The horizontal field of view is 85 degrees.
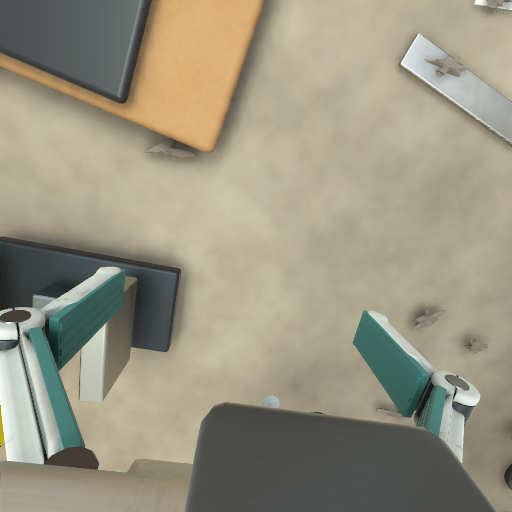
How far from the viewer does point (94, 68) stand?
330 millimetres

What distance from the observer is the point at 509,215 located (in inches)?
18.24

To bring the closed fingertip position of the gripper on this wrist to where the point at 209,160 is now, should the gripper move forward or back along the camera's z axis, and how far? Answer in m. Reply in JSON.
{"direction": "forward", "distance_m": 0.252}

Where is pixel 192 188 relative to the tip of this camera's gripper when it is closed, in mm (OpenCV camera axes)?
(-93, -137, 263)

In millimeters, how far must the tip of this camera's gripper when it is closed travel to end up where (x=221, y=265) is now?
304

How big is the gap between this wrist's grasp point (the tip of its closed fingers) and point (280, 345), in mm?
376

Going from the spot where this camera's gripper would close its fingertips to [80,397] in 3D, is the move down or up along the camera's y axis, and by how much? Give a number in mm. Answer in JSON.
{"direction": "down", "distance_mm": 144}

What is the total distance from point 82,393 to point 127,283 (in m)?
0.14

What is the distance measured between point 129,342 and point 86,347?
0.300 ft

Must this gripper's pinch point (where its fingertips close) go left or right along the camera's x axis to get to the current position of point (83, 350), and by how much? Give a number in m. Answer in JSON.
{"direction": "left", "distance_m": 0.196}

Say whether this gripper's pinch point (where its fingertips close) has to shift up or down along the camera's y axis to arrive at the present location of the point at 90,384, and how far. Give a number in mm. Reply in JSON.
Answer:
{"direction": "down", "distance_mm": 125}

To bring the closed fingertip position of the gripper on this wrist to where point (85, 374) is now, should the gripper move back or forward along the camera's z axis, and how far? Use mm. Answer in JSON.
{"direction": "forward", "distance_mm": 164}

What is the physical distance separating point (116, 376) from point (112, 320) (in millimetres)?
107

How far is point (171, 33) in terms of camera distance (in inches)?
13.30

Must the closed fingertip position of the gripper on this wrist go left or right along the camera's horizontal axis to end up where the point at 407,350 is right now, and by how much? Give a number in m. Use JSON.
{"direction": "right", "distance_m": 0.079}

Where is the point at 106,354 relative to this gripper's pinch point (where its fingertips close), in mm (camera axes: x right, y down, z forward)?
(-173, 86, 161)

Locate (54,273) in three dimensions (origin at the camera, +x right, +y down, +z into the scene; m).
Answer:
(-0.309, 0.027, 0.424)

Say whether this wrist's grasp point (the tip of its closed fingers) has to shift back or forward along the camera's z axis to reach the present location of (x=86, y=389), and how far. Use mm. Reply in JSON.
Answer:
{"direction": "forward", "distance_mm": 170}

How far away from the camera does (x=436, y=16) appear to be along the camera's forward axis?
381 millimetres

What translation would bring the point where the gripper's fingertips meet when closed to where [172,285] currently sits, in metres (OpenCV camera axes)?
(-0.126, 0.015, 0.266)
